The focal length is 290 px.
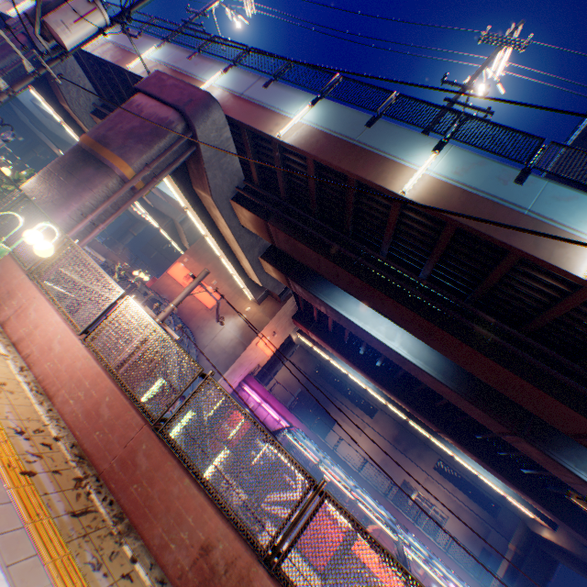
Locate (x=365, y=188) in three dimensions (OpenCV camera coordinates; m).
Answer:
(2.51, -3.66, 10.22)

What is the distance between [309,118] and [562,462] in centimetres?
1766

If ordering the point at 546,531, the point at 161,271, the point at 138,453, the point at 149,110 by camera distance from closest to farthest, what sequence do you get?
1. the point at 138,453
2. the point at 149,110
3. the point at 546,531
4. the point at 161,271

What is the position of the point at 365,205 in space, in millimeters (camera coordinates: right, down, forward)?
(2662, -3239, 10852)

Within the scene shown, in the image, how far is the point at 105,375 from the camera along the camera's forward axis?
536 centimetres

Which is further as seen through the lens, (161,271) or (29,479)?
(161,271)

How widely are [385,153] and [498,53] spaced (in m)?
8.76

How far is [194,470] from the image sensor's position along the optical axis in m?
4.45

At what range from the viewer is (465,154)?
29.8ft

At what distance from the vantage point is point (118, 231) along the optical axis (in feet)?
170

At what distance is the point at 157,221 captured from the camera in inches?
1180

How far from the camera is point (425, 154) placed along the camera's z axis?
9328 millimetres

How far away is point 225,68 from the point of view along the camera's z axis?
43.4 ft

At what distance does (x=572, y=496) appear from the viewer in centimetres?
330

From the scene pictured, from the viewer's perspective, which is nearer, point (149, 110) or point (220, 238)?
point (149, 110)

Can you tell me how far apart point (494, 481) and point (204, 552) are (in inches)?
1244

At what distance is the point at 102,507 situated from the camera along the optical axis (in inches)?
166

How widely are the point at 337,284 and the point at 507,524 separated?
44290mm

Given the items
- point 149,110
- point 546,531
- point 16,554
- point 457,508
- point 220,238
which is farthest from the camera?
point 457,508

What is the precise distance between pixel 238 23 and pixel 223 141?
517 inches

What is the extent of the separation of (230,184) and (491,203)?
10.6 meters

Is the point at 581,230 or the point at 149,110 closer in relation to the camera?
the point at 581,230

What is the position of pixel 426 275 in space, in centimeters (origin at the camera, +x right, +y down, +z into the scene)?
(488, -66, 1080)
